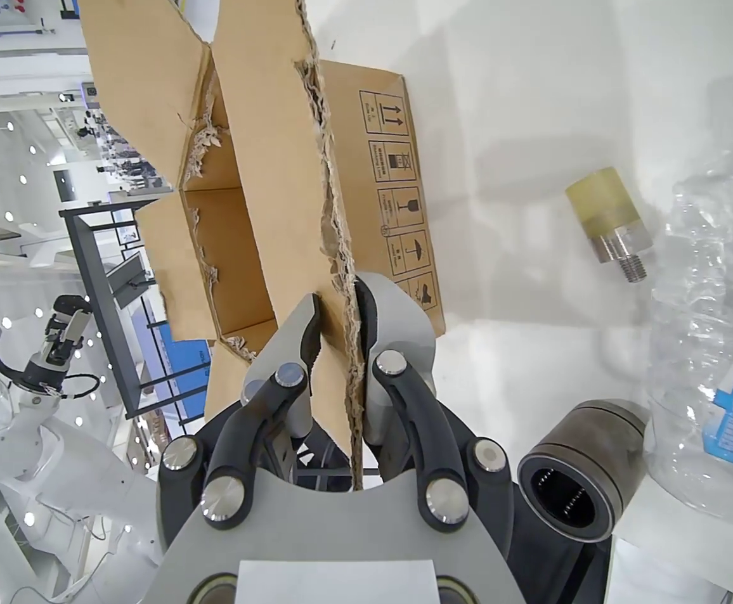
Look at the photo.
(1) Need the closer of the metal stud at (606, 220) and pixel (572, 232) to the camera.
Solution: The metal stud at (606, 220).
(2) What distance is there between the metal stud at (606, 220) and the dark metal sleeve at (579, 467)? Answer in centimetres.
Solution: 13.0 cm.
(3) Please tell me the depth of the dark metal sleeve at (579, 467) as seen from the camera. Answer in centimetres.
Solution: 15.5 cm.
